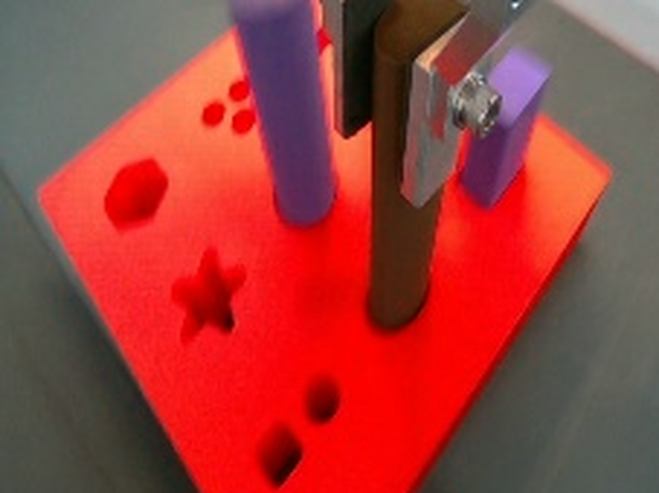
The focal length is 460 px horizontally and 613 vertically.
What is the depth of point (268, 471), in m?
0.201
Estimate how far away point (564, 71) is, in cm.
35.2
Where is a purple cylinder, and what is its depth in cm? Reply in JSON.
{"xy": [285, 79], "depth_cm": 17.5}
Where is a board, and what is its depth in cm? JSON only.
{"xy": [436, 445], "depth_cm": 19.3}
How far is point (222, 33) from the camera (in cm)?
37.9
